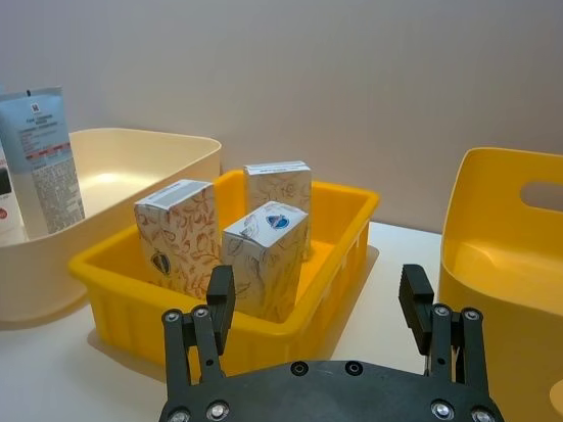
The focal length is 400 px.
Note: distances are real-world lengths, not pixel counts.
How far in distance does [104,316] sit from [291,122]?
1.066 ft

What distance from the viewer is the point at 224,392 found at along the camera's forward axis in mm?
113

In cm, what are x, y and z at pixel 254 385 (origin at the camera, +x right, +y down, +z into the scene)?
(-0.7, 4.9, 11.4)

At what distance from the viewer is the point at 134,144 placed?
24.66 inches

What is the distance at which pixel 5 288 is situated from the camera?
0.32 metres

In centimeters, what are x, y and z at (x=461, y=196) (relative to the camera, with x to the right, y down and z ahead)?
(18.9, -1.5, 41.5)

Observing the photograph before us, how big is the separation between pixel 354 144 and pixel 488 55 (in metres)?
0.17

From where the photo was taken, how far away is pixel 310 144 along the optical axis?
1.709ft

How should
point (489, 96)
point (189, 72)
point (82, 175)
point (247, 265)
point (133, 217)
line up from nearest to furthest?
point (247, 265) < point (133, 217) < point (489, 96) < point (189, 72) < point (82, 175)

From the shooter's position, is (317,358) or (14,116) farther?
(14,116)

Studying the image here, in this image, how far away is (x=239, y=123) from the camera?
55.2 centimetres

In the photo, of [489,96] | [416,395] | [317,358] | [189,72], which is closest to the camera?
[416,395]

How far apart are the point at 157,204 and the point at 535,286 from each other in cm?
37.0

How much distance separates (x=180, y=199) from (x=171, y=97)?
0.32 meters

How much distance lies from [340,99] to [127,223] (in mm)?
279

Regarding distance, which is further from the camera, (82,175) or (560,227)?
(82,175)

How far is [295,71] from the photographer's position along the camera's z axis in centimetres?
48.9

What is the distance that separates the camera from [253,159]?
0.57 metres

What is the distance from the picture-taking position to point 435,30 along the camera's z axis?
0.41 m

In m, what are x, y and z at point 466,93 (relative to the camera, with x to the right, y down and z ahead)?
(0.200, -0.127, 0.422)

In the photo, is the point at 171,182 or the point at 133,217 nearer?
the point at 133,217

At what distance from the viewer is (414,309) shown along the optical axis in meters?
0.15

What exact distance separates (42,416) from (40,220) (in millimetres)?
187
